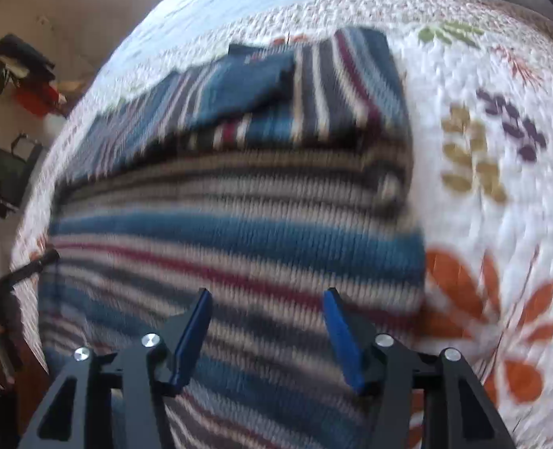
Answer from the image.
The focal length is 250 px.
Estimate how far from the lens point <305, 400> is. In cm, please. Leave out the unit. 11.8
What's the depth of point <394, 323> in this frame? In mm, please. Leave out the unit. 117
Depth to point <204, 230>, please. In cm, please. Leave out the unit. 18.2
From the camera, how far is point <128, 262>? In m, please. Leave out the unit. 0.201
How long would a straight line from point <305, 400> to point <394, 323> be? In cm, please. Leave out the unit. 6.9
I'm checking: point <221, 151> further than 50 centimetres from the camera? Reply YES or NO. NO.
